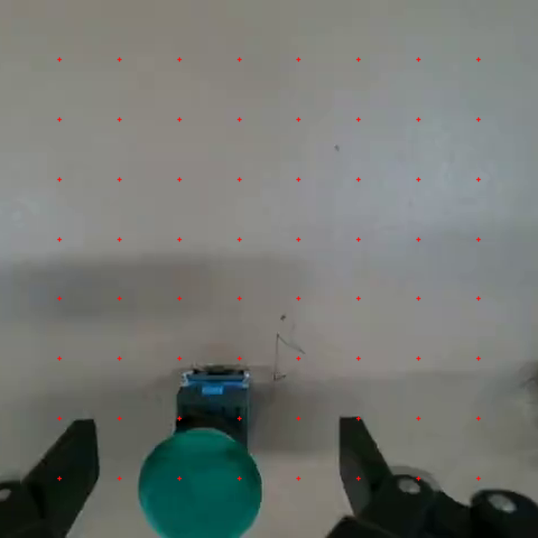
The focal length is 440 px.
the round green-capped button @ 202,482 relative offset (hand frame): Left by 4 millimetres, then down by 4 millimetres, then back by 30 millimetres.
